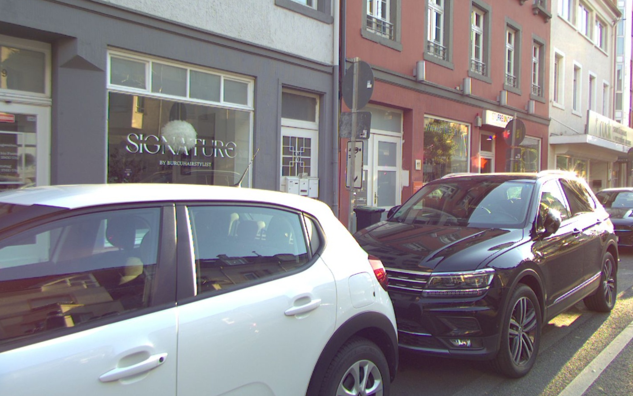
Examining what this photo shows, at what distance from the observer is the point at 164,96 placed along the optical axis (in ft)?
20.4

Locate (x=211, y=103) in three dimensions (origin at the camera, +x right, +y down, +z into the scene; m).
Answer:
(-1.62, -1.40, 6.80)

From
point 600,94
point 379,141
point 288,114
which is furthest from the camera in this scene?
point 600,94

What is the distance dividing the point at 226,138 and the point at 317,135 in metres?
1.76

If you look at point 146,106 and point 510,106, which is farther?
point 510,106

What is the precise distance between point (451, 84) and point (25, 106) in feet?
31.7

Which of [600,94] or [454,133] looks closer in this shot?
[454,133]

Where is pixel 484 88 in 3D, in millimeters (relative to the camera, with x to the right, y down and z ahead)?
(4880, -3082, 12951)

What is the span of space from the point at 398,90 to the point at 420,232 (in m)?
6.59

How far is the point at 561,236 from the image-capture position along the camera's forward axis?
166 inches

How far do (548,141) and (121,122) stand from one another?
1480 cm

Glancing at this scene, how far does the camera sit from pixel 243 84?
7.50m

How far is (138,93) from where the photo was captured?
5957 millimetres

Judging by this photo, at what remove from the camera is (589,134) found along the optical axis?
16.3 meters

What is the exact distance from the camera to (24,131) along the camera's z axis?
216 inches

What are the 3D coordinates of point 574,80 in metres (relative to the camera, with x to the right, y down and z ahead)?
(10.84, -4.75, 18.76)

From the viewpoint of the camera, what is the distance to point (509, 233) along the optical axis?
3881mm

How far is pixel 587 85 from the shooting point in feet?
65.9

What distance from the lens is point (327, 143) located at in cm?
847

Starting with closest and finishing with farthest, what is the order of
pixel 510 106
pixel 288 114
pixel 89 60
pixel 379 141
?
pixel 89 60
pixel 288 114
pixel 379 141
pixel 510 106

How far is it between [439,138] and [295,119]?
36.9ft

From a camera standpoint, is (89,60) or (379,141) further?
(379,141)

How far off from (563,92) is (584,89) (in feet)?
8.34
